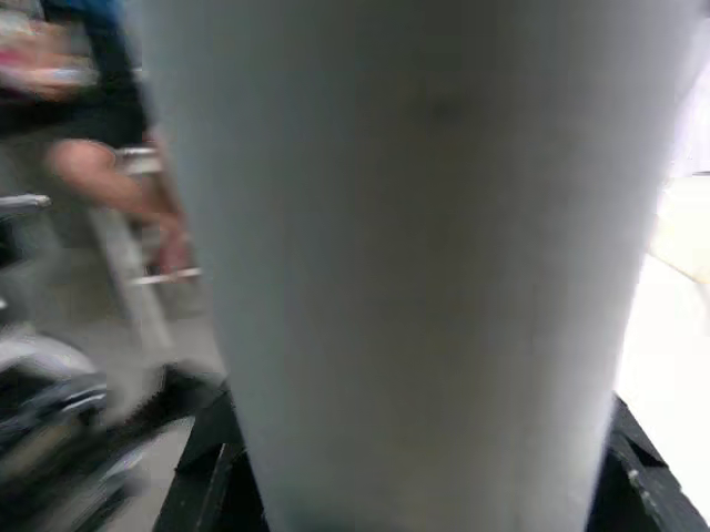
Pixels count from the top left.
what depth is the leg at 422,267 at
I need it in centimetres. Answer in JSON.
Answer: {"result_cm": 4.6}
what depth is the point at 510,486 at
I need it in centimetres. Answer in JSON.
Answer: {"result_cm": 6.0}
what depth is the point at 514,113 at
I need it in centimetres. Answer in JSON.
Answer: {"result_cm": 4.1}
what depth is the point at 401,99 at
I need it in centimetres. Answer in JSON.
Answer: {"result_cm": 4.1}
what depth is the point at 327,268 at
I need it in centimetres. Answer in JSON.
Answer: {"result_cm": 4.7}
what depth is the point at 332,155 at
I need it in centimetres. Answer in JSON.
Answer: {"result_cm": 4.3}
